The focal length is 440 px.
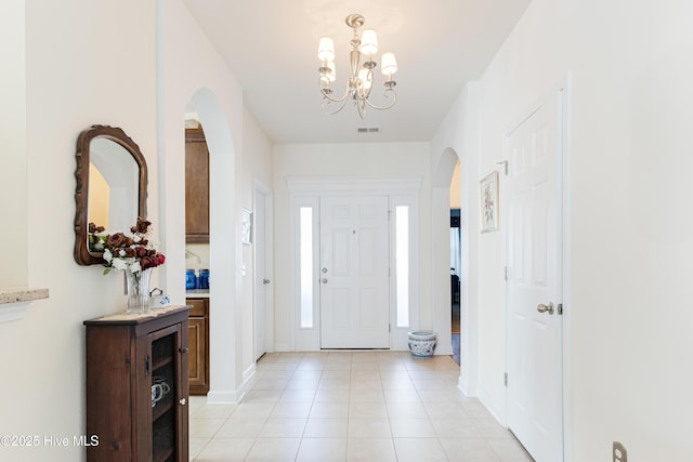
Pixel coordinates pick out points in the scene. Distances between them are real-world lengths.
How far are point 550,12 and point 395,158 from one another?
3.58 metres

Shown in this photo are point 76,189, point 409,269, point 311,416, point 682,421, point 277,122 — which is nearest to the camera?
point 682,421

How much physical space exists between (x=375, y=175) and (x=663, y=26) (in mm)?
4480

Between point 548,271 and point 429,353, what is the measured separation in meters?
3.29

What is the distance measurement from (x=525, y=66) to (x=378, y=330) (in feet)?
13.2

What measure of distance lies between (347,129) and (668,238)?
415 centimetres

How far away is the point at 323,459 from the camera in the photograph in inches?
107

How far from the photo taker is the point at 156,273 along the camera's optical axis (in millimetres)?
2340

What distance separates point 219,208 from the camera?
3719 mm

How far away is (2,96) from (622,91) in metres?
2.23

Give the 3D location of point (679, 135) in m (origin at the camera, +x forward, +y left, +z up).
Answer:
(1.41, -1.08, 0.31)

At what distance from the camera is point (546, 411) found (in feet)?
8.00

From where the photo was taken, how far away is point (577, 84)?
6.84ft

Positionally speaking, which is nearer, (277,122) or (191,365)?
(191,365)

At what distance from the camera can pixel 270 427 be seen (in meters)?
3.21

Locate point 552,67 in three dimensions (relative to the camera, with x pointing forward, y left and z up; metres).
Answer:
(2.36, -1.12, 0.89)

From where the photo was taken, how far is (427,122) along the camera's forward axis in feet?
16.6

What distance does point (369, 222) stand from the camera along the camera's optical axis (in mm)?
5945

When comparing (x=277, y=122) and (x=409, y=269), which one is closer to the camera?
(x=277, y=122)

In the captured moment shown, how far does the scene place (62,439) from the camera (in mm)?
1587

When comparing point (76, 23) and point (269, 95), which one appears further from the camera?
point (269, 95)

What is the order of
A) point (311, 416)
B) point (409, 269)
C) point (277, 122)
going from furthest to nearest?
point (409, 269) → point (277, 122) → point (311, 416)

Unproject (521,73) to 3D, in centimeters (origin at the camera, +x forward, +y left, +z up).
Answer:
(284, -114, 103)
